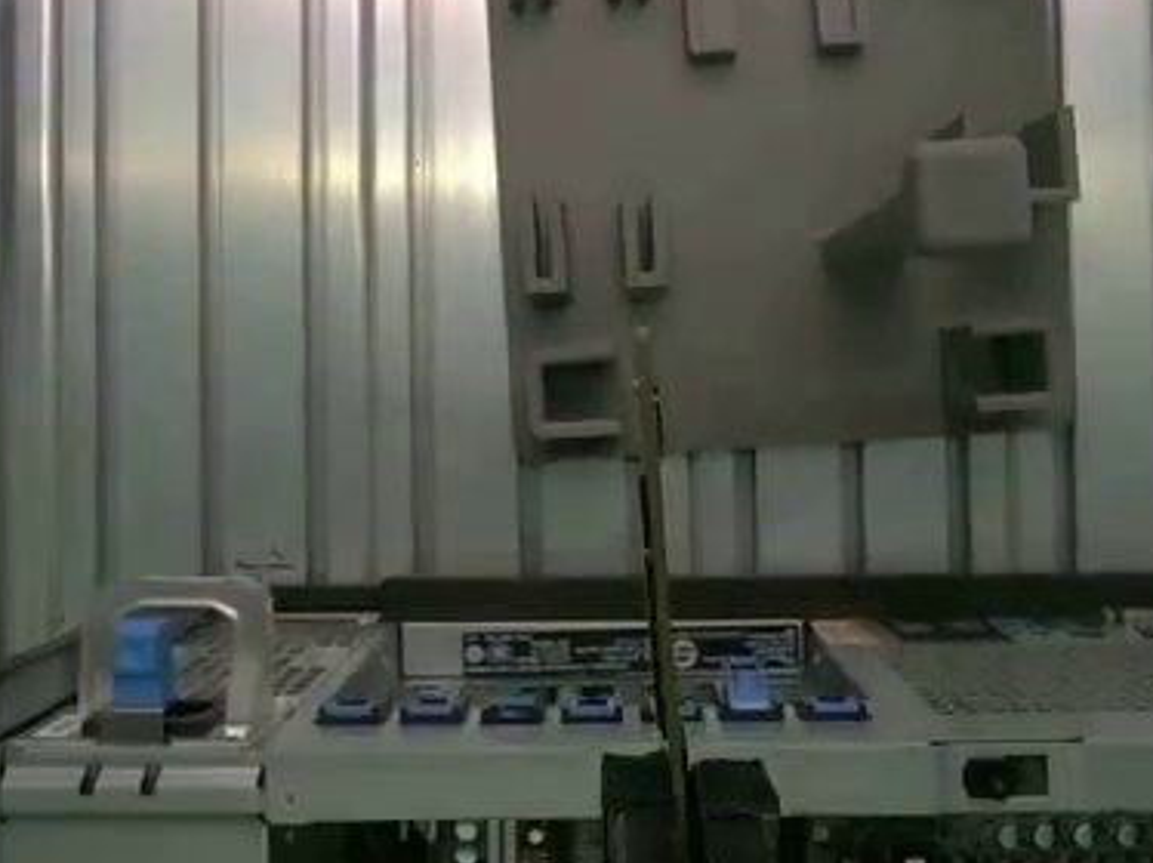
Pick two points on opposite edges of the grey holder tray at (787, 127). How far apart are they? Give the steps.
Physical size ≈ 20.1 cm
Opposite edges: (500, 173), (1072, 131)
Size in the image = √((1072 − 500)² + (173 − 131)²) = 574 px
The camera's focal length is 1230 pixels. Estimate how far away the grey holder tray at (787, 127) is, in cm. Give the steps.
Distance = focal length × physical size ÷ size in the image = 1230 × 20.1 ÷ 574 = 43.1 cm
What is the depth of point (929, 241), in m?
0.311
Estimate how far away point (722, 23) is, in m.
0.442
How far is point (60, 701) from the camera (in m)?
0.318
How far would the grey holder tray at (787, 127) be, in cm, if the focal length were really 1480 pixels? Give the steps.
Distance = focal length × physical size ÷ size in the image = 1480 × 20.1 ÷ 574 = 51.8 cm
